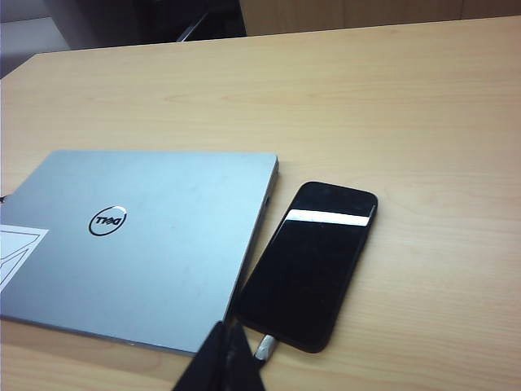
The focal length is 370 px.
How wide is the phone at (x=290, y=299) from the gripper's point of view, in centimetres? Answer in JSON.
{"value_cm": 7.8}
